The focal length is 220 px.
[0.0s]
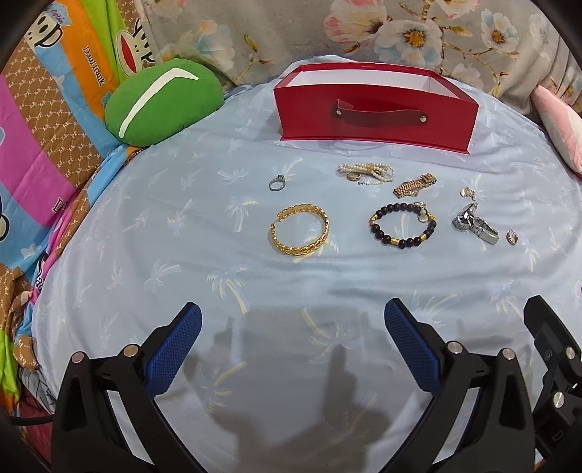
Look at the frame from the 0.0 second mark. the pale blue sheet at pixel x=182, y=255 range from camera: 23 cm
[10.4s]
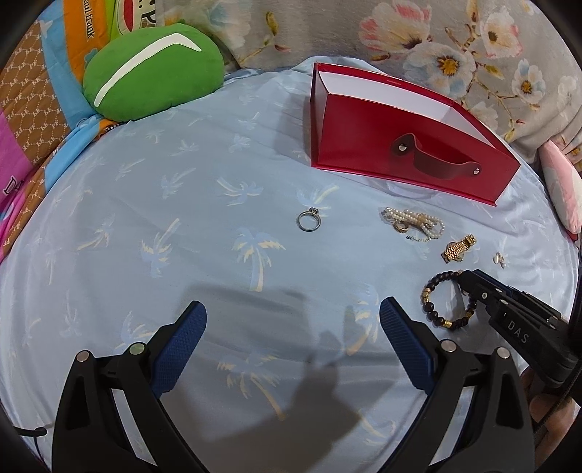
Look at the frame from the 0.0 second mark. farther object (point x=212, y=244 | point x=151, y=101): point x=151, y=101
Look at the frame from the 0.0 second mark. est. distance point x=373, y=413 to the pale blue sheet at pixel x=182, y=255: 23 cm
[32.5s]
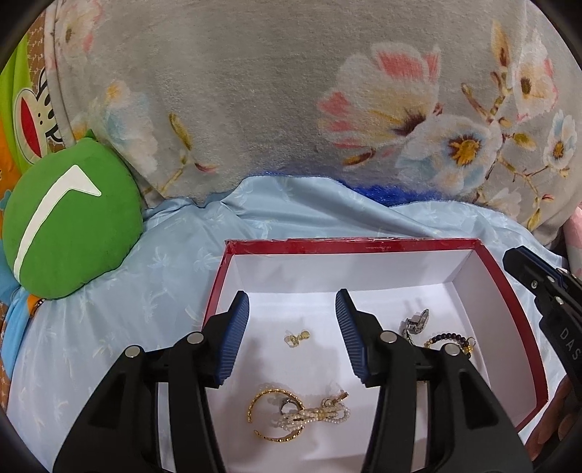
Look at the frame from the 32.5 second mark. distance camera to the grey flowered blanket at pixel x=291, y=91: 26 cm
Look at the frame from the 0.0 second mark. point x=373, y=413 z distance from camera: 11 cm
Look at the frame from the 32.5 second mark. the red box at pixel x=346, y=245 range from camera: 23 cm
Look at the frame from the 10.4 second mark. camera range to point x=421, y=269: 18 cm
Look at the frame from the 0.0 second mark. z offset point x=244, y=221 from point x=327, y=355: 10 cm
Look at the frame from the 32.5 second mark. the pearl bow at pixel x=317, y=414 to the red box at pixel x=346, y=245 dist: 17 cm
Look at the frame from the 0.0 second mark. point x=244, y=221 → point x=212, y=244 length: 4 cm
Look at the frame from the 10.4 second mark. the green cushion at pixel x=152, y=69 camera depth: 30 cm
